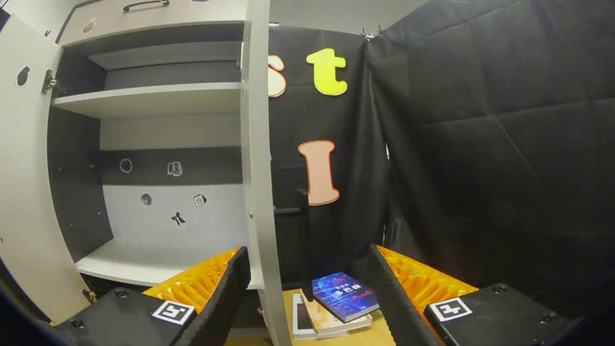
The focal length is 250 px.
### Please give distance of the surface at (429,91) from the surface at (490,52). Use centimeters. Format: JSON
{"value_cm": 30.2}

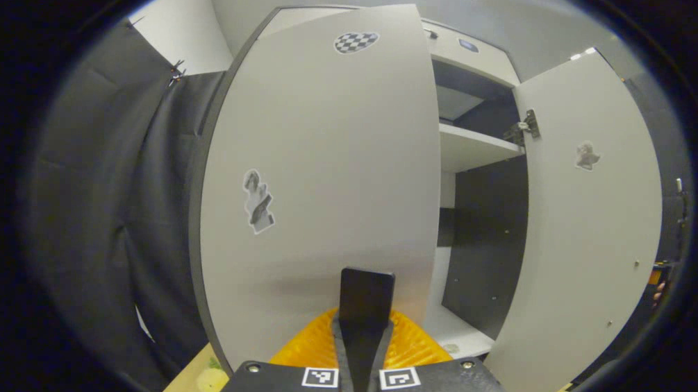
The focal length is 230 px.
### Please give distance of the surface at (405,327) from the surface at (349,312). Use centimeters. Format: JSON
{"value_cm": 3.1}

